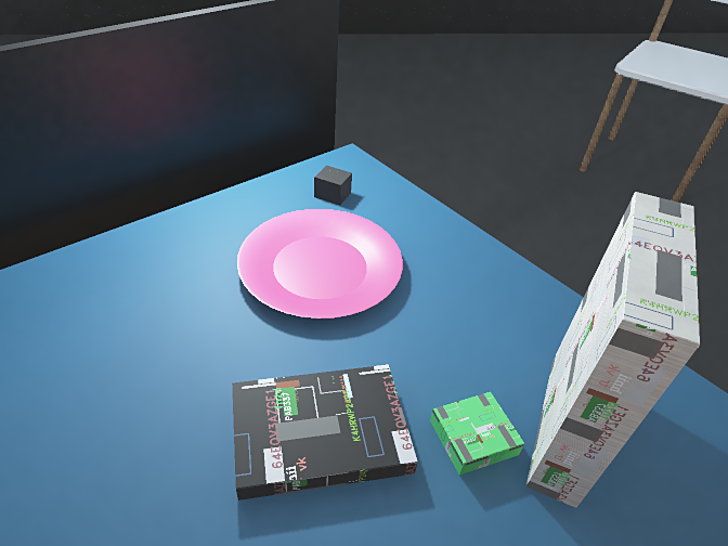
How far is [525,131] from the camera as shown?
2677 mm

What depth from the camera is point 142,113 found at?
35.21 inches

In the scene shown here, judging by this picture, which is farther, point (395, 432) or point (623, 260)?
point (395, 432)

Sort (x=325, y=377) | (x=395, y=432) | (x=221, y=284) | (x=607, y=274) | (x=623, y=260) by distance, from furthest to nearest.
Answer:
(x=221, y=284) > (x=325, y=377) > (x=395, y=432) > (x=607, y=274) > (x=623, y=260)

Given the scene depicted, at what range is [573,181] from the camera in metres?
2.37

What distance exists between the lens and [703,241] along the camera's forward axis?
2108mm

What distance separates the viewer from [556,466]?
570 millimetres

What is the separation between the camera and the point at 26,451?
1.954 ft

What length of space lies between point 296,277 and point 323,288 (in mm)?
48

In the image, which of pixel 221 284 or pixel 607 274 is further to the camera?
pixel 221 284

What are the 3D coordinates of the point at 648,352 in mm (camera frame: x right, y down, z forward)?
(223, 63, 437)

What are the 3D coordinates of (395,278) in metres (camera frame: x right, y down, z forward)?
(0.047, 0.009, 0.821)

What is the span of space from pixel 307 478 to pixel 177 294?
362 millimetres

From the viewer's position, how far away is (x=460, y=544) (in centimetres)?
56.2

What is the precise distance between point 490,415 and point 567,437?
0.12 m

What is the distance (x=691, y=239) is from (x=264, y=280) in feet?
1.79

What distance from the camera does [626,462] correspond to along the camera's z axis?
2.123 ft
